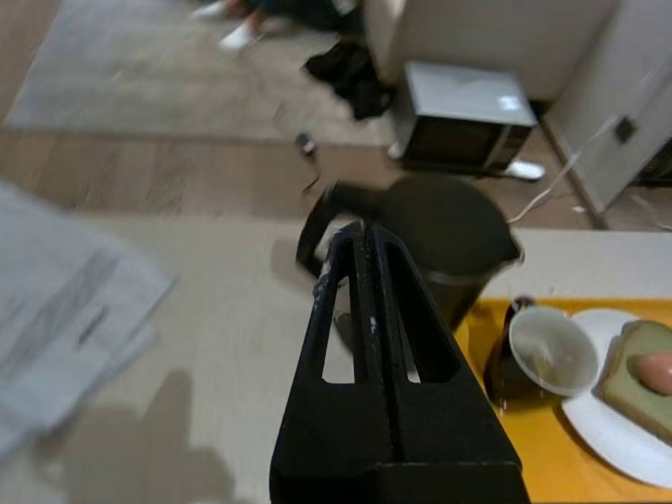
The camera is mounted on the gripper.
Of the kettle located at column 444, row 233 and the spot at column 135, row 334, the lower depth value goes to the kettle located at column 444, row 233.
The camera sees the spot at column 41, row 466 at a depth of 39.4 centimetres.
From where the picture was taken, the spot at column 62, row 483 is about 38.9 centimetres away.
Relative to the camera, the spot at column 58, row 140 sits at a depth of 174.0 centimetres.
